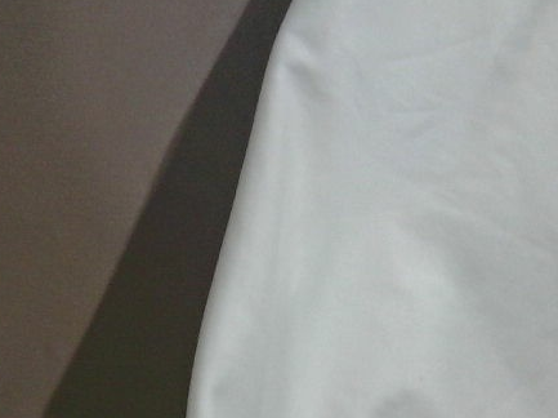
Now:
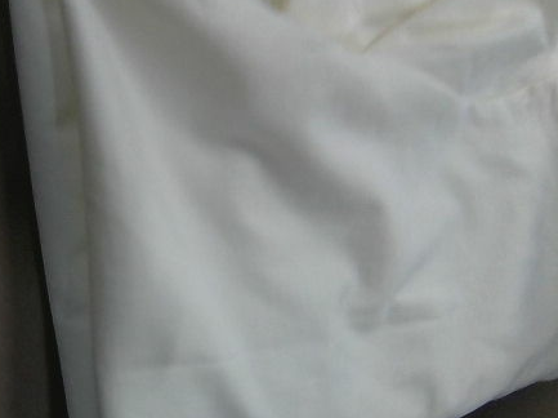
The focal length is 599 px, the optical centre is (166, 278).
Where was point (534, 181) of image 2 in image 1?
out of view
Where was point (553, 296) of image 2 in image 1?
out of view
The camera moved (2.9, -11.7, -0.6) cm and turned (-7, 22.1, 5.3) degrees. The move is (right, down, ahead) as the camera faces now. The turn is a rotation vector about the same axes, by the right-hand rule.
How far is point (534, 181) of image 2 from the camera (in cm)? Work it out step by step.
In image 1: out of view, so can't triangulate
Estimated depth ≈ 30.3 cm
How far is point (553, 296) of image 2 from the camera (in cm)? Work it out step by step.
In image 1: out of view, so can't triangulate
Estimated depth ≈ 32.1 cm
